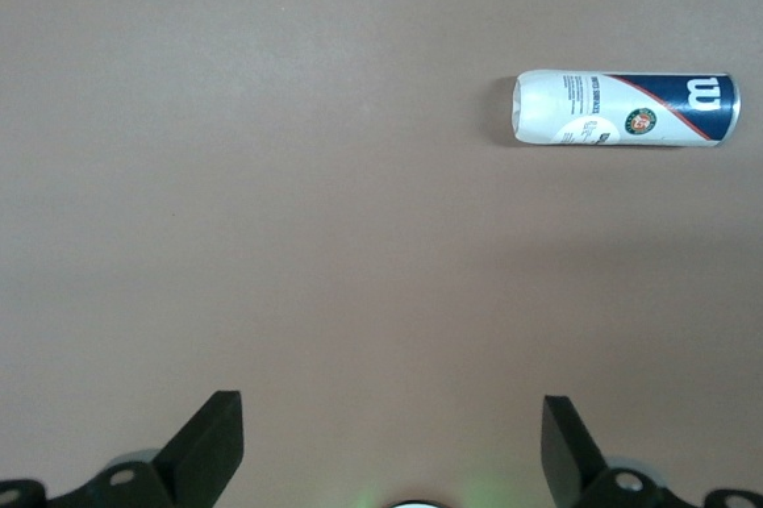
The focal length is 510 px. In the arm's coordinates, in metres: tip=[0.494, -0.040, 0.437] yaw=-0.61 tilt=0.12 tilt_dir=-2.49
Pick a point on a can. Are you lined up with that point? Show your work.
Can: pixel (559, 107)
Spot straight below the gripper: (429, 210)
Offset right in the picture ≈ 0.131 m
Offset up in the picture ≈ 0.112 m
Picture right, in the arm's axes = (cos(yaw), sin(yaw)) = (cos(-0.61), sin(-0.61)) = (0.820, -0.573)
Picture up, in the arm's axes = (-sin(yaw), cos(yaw)) = (0.573, 0.820)
Move = offset right × picture right + offset up × picture up = 0.131 × (0.820, -0.573) + 0.112 × (0.573, 0.820) = (0.172, 0.017) m
New position = tip + move = (0.494, -0.040) + (0.172, 0.017) = (0.666, -0.023) m
Distance to move = √(0.172² + 0.017²) = 0.173 m
Lined up (within 0.02 m)? 0.173 ≥ 0.02, so no
